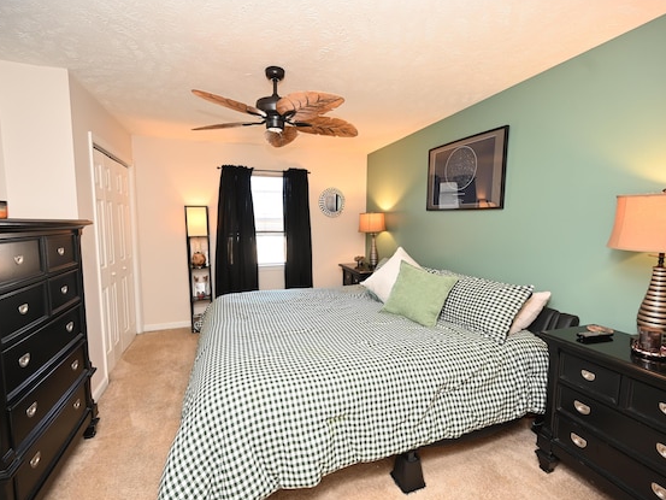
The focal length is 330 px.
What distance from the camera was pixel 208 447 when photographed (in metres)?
1.32

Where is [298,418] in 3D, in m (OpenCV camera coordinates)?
(-0.16, 0.75, 1.45)

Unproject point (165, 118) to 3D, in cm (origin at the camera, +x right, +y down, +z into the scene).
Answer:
(-166, -130, 323)

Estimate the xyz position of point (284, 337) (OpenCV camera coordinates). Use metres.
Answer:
(-0.29, 0.53, 1.99)

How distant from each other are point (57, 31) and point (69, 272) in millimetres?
1315

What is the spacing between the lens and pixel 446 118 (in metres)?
3.18

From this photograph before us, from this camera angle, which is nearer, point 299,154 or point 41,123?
point 41,123

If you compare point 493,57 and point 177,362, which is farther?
point 177,362

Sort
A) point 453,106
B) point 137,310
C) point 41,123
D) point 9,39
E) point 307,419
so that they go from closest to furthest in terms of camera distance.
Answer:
1. point 307,419
2. point 9,39
3. point 41,123
4. point 453,106
5. point 137,310

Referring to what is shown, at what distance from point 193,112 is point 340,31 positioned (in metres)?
1.87

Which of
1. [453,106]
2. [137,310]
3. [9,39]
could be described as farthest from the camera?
[137,310]

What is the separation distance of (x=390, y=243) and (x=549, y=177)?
2.19 m

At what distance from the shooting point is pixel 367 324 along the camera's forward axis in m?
2.27

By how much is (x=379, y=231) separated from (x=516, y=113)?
2157 millimetres

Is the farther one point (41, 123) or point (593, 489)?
point (41, 123)

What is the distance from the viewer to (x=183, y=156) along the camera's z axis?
4.04 m

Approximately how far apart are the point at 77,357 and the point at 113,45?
1.86 meters

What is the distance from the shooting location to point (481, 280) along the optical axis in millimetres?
2521

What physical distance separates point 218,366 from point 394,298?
1426 millimetres

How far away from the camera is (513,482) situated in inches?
69.0

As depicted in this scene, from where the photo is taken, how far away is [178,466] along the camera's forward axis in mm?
1281

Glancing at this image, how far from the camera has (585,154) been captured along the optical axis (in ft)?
6.72

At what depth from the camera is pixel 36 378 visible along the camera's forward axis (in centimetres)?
151
